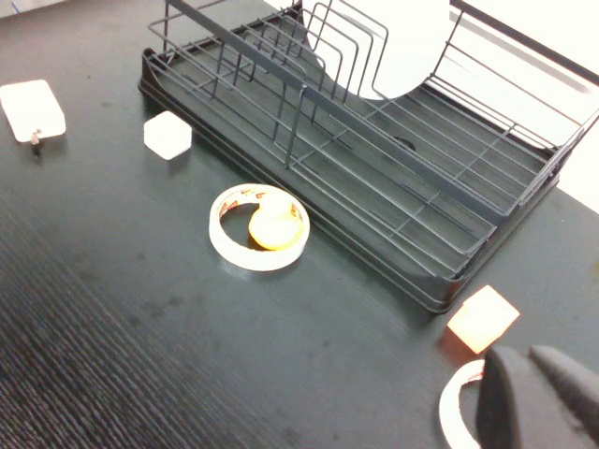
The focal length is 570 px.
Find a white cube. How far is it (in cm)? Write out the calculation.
Location: (167, 135)
Endpoints: (148, 120), (186, 150)
Span in the image = sqrt((186 - 148)^2 + (150 - 120)^2) = 48 px
Physical span ≈ 4.7 cm
Depth = focal length * physical span / span in the image = 570 * 4.7 / 48 = 55.8 cm
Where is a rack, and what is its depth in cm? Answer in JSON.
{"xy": [437, 200], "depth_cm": 63.0}
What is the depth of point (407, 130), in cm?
71.1
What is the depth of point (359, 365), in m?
0.479
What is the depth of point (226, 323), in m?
0.476
